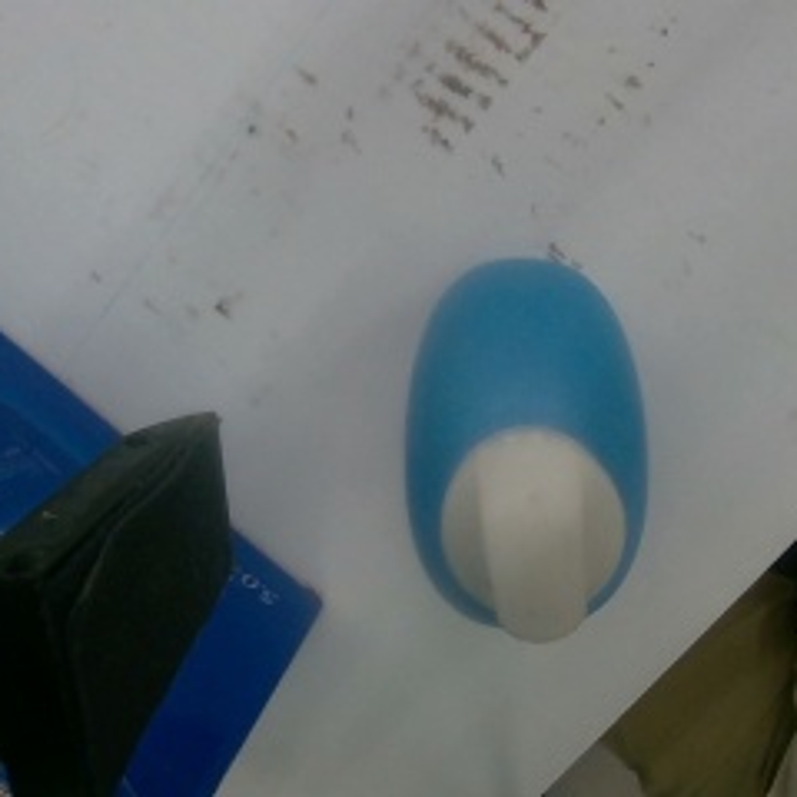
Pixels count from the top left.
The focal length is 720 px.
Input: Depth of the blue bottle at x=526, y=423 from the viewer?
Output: 0.139 m.
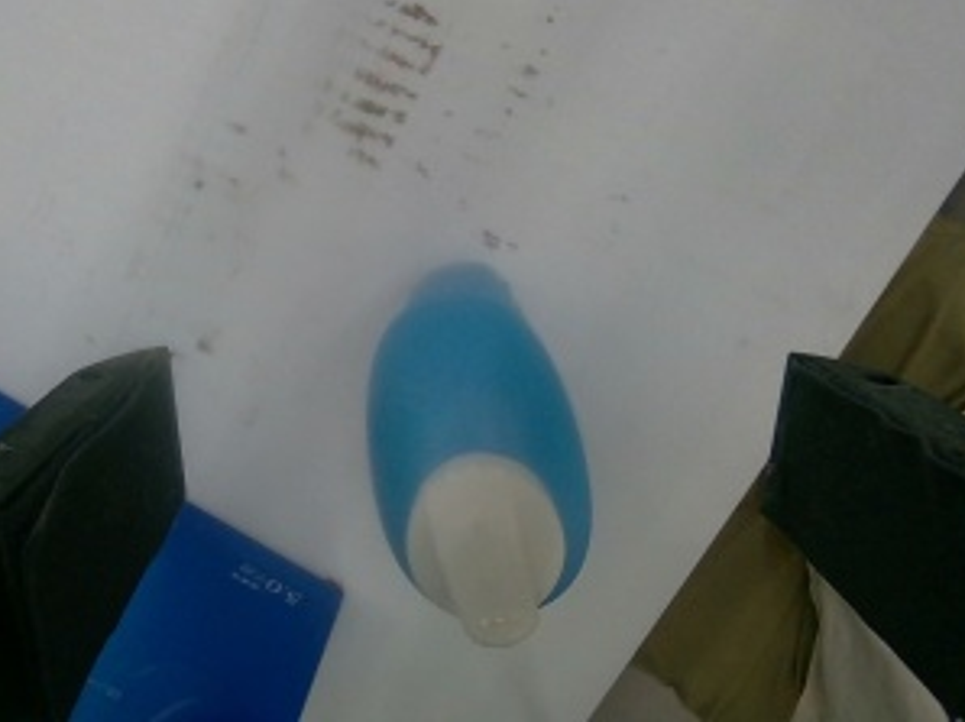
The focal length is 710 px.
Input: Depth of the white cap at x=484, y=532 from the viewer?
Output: 0.139 m.
